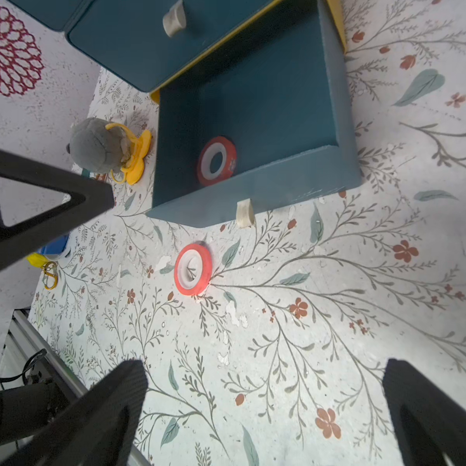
Relative to where the hand is now, is the small white handle seen at [175, 20] left or right? Left.
Estimate how much forward motion is left before the fingertips draw level with the small white handle seen at [175, 20]. Give it in mm. Roughly is fine. 157 mm.
vertical offset of the small white handle seen at [175, 20] from the tool axis in the gripper's own frame (mm)? Roughly is fine. Up: 127 mm.
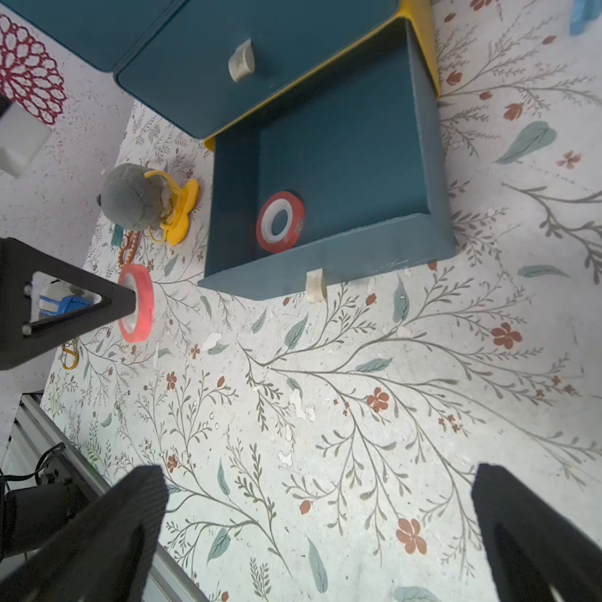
Relative to where the hand is now, is the bottom drawer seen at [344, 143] left or right? Right.
Estimate how much forward motion is left before the fingertips draw level with the small white handle seen at [240, 61]. Give it in mm. Roughly is fine. 176 mm.
vertical offset of the small white handle seen at [240, 61] from the tool axis in the gripper's own frame (mm)? Roughly is fine. Up: 115 mm.
